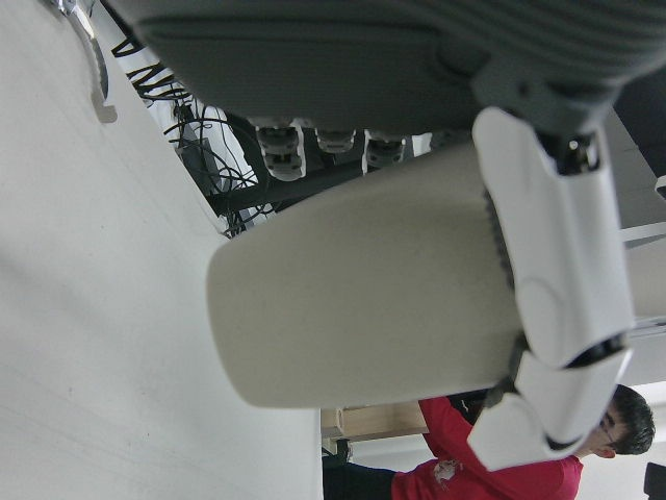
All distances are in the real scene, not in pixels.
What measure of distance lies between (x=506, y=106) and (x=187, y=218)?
0.648 meters

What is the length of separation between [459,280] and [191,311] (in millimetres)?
575

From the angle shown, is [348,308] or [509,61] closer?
[509,61]

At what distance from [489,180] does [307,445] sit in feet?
3.643

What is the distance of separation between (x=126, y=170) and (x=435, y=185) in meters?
0.499

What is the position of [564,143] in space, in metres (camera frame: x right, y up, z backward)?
(0.035, 0.016, -0.073)

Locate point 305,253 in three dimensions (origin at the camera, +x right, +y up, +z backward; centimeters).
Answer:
(-0.7, -0.1, -11.8)

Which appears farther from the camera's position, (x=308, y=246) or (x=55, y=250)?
(x=55, y=250)

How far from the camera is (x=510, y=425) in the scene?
10.3cm

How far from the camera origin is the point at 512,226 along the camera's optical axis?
0.082 metres

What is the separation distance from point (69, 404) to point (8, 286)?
0.106m

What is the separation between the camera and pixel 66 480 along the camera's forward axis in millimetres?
362

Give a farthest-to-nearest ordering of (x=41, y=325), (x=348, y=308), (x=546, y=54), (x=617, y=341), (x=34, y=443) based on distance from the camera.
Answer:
(x=41, y=325) → (x=34, y=443) → (x=348, y=308) → (x=617, y=341) → (x=546, y=54)

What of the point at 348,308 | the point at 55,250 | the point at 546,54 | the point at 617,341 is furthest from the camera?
the point at 55,250

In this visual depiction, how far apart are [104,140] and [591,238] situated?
0.522 meters

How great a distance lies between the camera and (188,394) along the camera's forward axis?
0.582m

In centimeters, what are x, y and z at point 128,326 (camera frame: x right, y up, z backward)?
(-20.7, -7.9, -48.4)

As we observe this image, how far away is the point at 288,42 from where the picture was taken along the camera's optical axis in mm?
76

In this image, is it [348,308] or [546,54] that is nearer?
[546,54]

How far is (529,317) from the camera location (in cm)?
8.6

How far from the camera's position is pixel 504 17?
0.060 m

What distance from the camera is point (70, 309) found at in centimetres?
40.3

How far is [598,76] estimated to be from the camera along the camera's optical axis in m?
0.063
